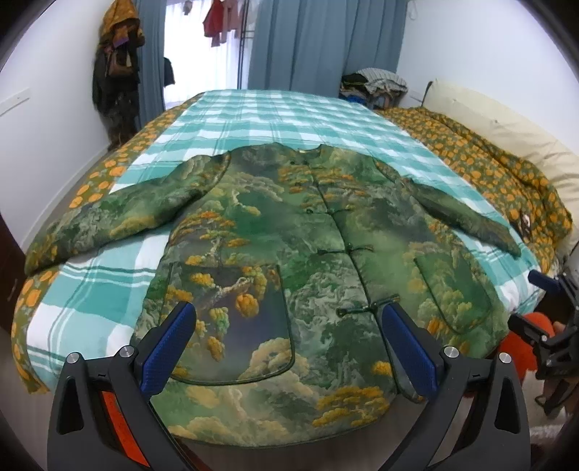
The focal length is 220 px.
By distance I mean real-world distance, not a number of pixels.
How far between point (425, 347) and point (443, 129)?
144.7 centimetres

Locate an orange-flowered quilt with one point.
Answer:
[488,163]

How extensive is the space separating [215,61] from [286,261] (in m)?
2.962

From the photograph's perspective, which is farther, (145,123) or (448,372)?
(145,123)

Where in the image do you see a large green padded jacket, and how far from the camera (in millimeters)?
(311, 232), 313 millimeters

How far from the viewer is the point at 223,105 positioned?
0.915 m

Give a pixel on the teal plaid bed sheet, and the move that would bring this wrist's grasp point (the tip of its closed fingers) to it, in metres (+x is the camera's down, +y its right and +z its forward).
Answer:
(274, 112), offset (-0.613, -0.056, 0.749)

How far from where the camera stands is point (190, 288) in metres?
0.225

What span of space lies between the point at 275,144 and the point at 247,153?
8.7 cm

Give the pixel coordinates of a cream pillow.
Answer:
[507,123]

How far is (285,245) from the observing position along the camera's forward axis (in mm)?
291

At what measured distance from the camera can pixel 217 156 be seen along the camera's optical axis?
1.498 feet

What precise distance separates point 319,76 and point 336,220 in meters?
2.291

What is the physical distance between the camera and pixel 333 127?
0.817m

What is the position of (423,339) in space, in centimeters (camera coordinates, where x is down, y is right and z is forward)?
(4.0, 5.6, 7.3)

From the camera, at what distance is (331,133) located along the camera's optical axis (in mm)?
754

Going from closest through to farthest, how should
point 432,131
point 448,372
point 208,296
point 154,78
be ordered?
point 448,372 < point 208,296 < point 432,131 < point 154,78

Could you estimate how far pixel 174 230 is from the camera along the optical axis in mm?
307

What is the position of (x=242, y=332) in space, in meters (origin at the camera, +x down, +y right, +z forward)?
(0.085, -0.042, 0.197)

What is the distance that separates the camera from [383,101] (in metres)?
1.863

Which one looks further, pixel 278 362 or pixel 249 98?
pixel 249 98

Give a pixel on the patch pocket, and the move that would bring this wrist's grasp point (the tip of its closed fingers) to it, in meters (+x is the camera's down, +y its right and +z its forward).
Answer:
(235, 326), offset (0.046, -0.049, 0.070)
